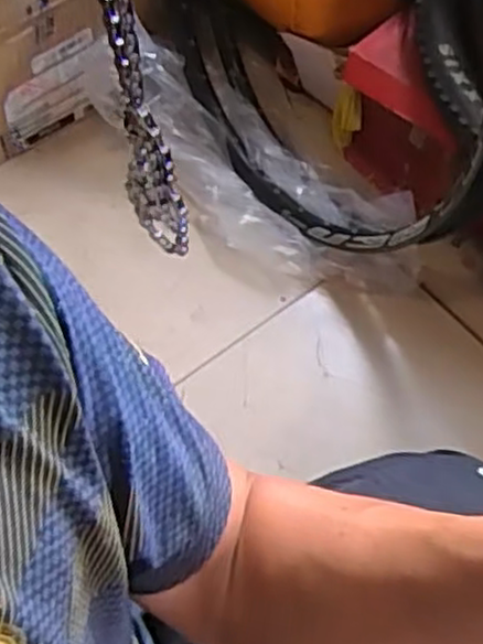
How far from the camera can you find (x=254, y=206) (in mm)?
1128

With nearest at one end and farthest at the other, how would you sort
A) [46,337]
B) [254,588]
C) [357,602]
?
[46,337], [357,602], [254,588]

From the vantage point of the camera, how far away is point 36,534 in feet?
0.933

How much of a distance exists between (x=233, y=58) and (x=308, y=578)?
0.959 metres

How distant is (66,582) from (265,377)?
2.425ft

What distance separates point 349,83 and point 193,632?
832mm

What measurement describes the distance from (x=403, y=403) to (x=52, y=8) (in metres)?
0.712

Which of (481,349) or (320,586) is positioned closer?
(320,586)

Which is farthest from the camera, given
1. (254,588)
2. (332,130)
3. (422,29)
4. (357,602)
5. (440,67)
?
(332,130)

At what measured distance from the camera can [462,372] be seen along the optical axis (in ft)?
3.543

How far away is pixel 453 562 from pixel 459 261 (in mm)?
830

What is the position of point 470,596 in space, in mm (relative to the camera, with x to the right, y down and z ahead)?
(84, 99, 309)

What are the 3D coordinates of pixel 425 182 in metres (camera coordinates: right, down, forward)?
(0.256, -0.195, 1.100)

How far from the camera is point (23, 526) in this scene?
279 millimetres

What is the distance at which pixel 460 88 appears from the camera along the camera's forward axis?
36.33 inches

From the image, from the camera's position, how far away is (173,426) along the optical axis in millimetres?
369

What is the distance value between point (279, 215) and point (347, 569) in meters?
0.793

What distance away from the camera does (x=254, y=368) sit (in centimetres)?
103.9

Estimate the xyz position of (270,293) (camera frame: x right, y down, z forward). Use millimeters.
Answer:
(39, -39, 1085)

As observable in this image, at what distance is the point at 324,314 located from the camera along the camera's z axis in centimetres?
107.0

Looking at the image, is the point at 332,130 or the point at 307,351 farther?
the point at 332,130

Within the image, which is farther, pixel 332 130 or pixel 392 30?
pixel 332 130

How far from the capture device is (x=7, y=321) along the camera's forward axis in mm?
278
